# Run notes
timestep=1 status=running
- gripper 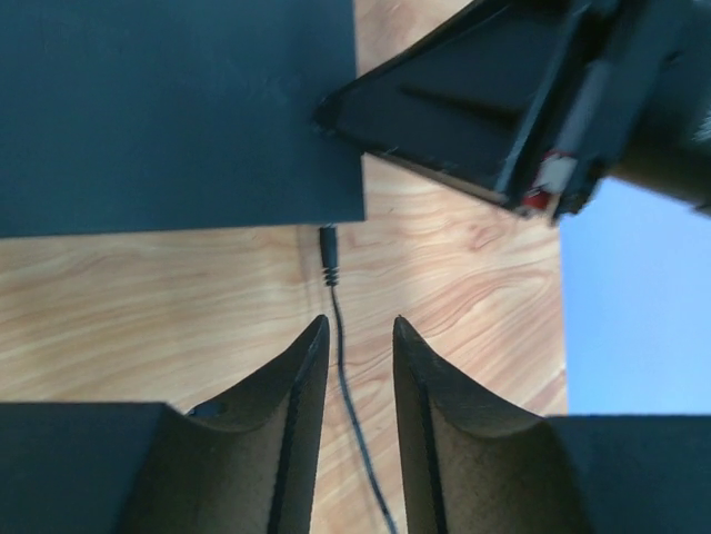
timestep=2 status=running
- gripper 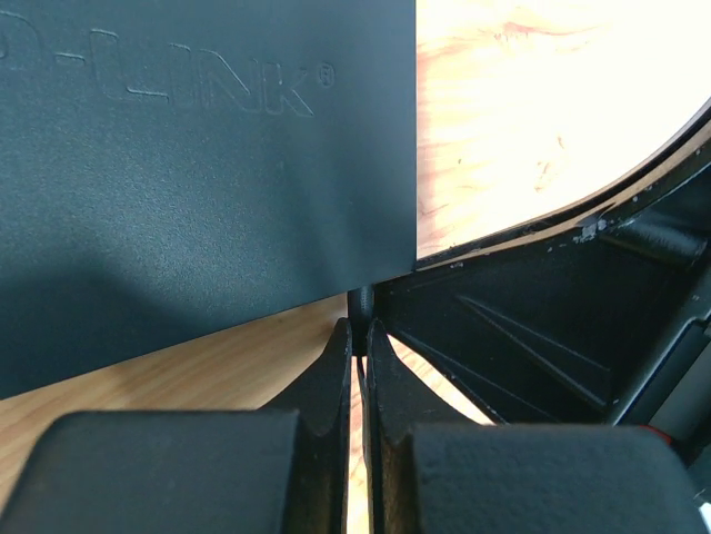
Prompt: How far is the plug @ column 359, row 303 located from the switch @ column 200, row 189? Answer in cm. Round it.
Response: 7 cm

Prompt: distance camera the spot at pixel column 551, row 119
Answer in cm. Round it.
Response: 27 cm

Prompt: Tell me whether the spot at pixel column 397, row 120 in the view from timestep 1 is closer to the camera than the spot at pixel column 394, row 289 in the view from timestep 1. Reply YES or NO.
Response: YES

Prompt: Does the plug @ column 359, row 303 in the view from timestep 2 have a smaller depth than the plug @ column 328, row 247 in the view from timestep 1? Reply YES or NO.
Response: YES

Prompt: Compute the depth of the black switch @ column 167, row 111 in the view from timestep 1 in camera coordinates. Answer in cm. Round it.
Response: 13 cm

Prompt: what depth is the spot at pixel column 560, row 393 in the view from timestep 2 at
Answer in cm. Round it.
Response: 11 cm

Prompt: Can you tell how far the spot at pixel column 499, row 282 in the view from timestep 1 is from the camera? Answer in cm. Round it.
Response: 34 cm

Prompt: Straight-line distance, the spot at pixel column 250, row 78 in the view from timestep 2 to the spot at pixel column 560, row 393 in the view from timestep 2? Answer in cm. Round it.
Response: 10 cm

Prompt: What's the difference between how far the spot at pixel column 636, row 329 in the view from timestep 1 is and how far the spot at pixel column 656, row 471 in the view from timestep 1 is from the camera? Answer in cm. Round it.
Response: 43 cm

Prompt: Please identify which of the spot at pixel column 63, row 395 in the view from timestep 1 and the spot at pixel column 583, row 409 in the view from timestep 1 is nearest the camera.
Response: The spot at pixel column 63, row 395 in the view from timestep 1

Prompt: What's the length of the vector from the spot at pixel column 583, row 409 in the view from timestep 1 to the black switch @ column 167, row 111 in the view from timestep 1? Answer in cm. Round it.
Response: 54 cm

